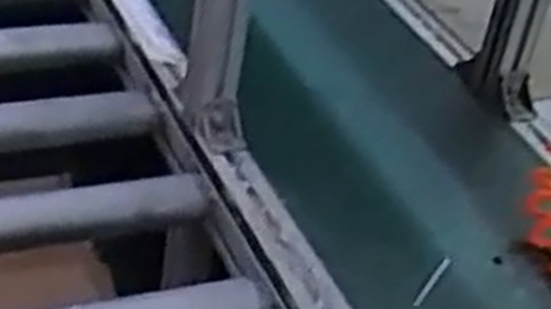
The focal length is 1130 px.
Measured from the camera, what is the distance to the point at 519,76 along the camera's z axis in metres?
1.169

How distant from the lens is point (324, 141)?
1.134 meters

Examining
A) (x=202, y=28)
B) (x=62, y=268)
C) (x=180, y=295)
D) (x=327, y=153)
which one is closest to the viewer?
(x=180, y=295)

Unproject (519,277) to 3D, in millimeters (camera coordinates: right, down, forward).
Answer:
(209, 105, 977)

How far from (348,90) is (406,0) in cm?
17.3

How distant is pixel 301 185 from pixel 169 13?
318 mm

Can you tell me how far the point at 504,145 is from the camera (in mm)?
1095

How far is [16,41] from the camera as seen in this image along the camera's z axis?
123.8 cm

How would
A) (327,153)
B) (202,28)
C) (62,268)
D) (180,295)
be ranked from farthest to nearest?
(62,268)
(202,28)
(327,153)
(180,295)

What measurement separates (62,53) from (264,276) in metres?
0.427

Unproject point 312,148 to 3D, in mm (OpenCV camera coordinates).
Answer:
(37, -6, 1133)

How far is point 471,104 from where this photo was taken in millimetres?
1176

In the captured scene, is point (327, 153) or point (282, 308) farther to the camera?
point (327, 153)

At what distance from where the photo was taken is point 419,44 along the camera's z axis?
1.246 meters

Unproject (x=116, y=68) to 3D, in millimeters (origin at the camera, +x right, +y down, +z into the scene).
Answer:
(-172, -94, 1214)

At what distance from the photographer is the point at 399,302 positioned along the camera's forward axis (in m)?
0.916

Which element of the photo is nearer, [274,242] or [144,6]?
[274,242]

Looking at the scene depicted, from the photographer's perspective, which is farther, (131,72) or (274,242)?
(131,72)

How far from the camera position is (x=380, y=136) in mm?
1133

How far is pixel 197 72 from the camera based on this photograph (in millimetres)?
1223

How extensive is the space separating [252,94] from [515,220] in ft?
1.027

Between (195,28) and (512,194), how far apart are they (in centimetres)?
43.6

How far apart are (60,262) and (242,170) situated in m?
0.473
